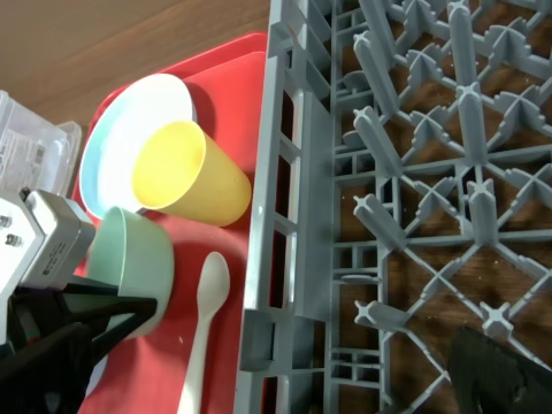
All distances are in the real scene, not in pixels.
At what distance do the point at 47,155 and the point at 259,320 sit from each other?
0.461m

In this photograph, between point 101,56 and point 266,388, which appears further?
point 101,56

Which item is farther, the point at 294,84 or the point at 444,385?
the point at 294,84

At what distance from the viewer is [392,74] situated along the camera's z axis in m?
0.301

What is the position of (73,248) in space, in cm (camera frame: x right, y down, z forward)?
(-11.5, 2.4, 20.9)

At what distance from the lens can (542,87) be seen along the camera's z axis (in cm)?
23.6

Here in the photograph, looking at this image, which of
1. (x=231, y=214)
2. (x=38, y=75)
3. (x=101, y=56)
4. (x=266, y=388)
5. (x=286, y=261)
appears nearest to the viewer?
(x=266, y=388)

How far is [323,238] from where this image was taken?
0.265 metres

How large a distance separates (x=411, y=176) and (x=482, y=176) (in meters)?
0.044

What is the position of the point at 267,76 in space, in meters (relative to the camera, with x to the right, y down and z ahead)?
(-0.006, -0.085, 0.243)

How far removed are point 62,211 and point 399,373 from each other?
22.2cm

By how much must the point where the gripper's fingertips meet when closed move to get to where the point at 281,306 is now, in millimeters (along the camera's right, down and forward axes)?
(5, 25, 131)

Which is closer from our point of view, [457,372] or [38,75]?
[457,372]

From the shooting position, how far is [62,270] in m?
0.212

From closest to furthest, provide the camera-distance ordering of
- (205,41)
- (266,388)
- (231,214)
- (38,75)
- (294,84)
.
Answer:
(266,388)
(294,84)
(231,214)
(205,41)
(38,75)

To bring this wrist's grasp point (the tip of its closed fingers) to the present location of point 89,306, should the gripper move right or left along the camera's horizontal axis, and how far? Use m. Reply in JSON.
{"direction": "left", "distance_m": 0.117}

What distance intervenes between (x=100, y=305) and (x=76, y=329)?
17.0cm

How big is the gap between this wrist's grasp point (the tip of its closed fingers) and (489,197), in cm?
12.1

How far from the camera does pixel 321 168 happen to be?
27.5cm

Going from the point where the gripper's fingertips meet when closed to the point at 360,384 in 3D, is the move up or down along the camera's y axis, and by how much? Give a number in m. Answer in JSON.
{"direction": "down", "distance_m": 0.077}

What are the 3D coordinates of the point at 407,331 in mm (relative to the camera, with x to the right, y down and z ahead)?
(82, 77, 232)

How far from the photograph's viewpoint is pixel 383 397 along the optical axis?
0.227 metres

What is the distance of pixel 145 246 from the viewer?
0.291m

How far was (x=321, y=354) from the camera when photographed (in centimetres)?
25.6

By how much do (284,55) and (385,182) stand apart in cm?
11.4

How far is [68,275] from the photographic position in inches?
8.60

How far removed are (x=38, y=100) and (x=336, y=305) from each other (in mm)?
671
